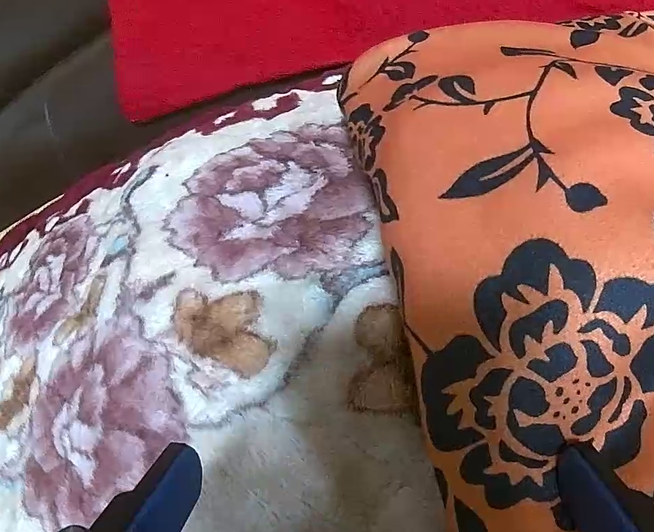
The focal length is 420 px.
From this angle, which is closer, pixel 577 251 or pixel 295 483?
pixel 577 251

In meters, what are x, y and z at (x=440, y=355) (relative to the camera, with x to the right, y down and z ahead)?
(0.034, 0.027, 0.122)

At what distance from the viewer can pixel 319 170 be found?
0.827ft

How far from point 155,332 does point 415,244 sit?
0.451ft

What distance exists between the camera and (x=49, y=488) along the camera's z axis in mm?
174

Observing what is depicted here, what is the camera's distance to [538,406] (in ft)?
0.321

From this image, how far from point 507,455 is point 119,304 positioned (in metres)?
0.217

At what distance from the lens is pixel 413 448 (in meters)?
0.138

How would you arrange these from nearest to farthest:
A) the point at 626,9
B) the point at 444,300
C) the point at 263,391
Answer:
the point at 444,300, the point at 263,391, the point at 626,9

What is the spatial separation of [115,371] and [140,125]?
12.49 inches

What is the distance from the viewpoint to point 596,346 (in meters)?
0.094

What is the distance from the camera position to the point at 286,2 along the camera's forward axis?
1.217 ft

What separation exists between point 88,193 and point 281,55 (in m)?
0.233

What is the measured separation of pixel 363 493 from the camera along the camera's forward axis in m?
0.132

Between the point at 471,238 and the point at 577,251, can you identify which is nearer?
the point at 577,251

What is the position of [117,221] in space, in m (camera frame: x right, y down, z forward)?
(-0.159, -0.037, 0.291)

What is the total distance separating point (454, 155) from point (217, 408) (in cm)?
13.7

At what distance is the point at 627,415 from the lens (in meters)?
0.084

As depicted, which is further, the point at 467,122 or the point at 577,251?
the point at 467,122

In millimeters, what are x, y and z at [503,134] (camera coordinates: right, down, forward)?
(61, -48, 136)

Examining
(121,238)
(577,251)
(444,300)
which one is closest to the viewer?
(577,251)

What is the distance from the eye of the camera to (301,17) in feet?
1.232

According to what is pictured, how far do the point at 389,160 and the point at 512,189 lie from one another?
0.180ft
